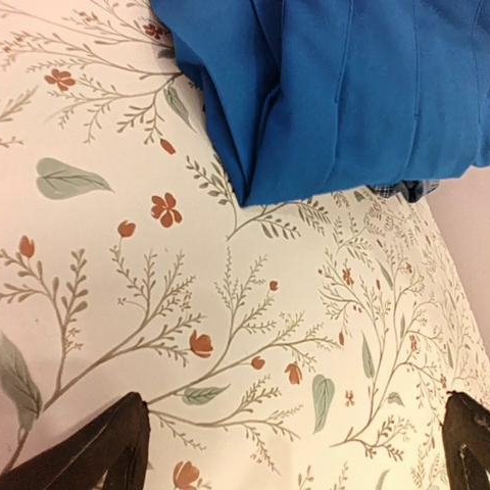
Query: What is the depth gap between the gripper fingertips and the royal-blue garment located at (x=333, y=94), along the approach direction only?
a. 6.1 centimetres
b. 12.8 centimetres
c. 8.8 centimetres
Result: b
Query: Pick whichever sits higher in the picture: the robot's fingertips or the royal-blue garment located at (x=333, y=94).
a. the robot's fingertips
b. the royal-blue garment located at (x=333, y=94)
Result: b
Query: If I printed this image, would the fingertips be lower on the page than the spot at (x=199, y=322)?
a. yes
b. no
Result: a
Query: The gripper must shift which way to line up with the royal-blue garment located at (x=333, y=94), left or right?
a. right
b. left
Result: a
